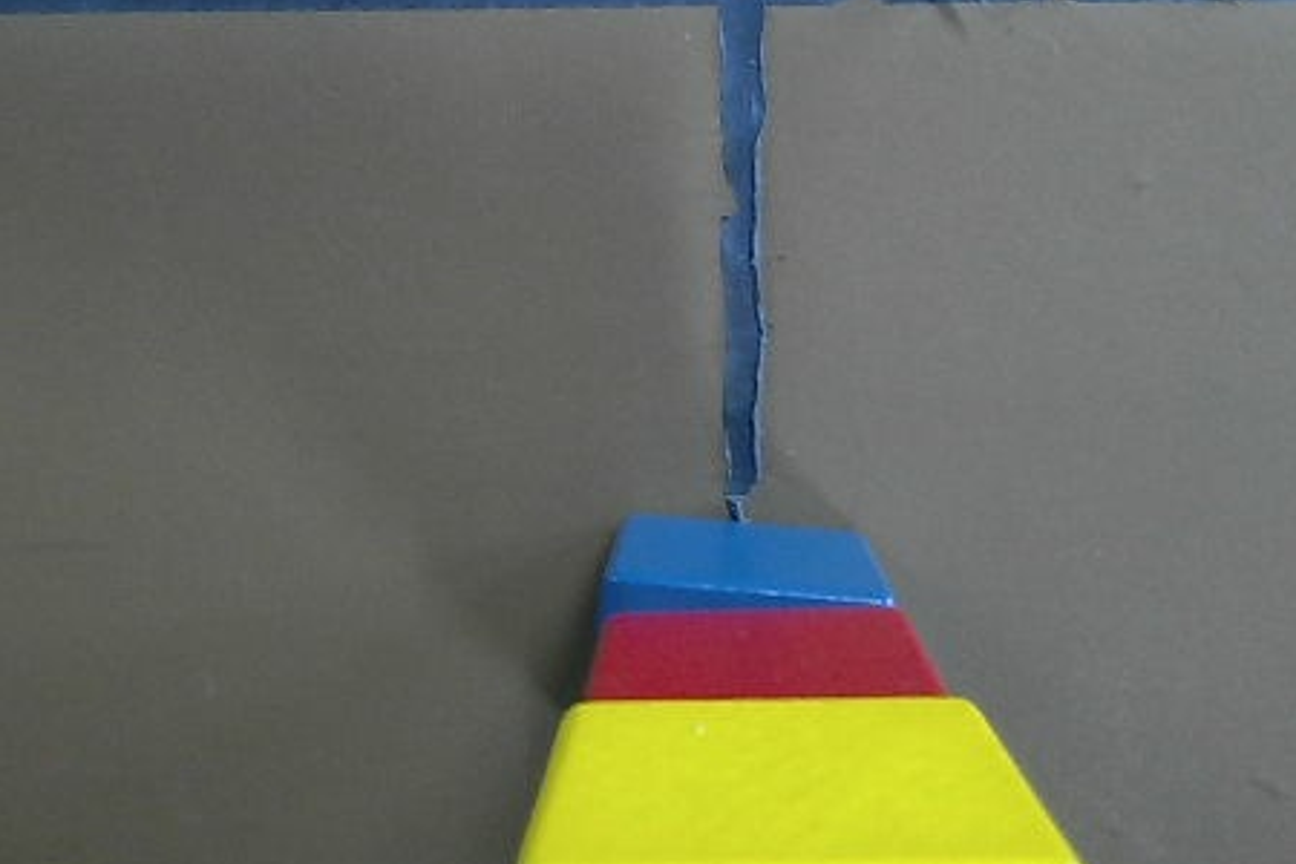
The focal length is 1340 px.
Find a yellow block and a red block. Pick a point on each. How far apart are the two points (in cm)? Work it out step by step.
Yellow block: at (732, 825), depth ~ 13.9 cm
Red block: at (773, 652), depth ~ 20.0 cm
Offset across the image ~ 0.8 cm
Depth offset = 20.0 - 13.9 = 6.1 cm
Total distance = sqrt(offset across the image**2 + depth offset**2) = sqrt(0.8**2 + 6.1**2) = 6.2 cm
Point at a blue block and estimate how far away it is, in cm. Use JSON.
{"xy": [669, 563], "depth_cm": 24.1}
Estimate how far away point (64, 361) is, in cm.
27.7
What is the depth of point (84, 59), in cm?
27.6
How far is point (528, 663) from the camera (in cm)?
27.8
